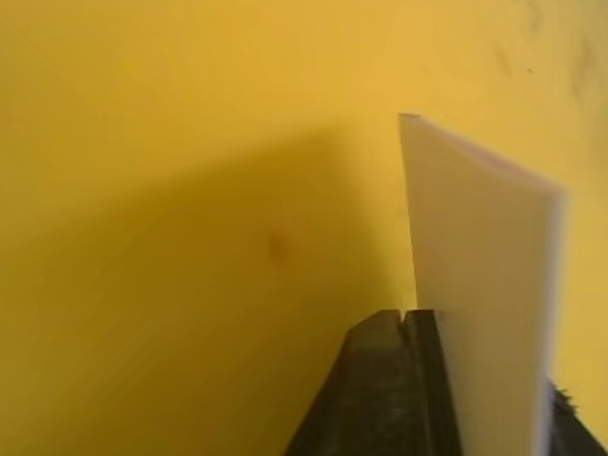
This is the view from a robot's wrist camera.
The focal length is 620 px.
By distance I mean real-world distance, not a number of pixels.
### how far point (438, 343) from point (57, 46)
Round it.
Estimated: 6 cm.

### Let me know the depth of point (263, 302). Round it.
I'd say 9 cm.

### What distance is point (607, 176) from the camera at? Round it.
Approximately 19 cm.

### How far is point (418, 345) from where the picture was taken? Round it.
That's 8 cm.

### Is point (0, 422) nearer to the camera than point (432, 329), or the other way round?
It's point (0, 422).

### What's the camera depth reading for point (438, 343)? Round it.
About 8 cm from the camera.

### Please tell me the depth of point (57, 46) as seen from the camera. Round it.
It's roughly 8 cm from the lens.

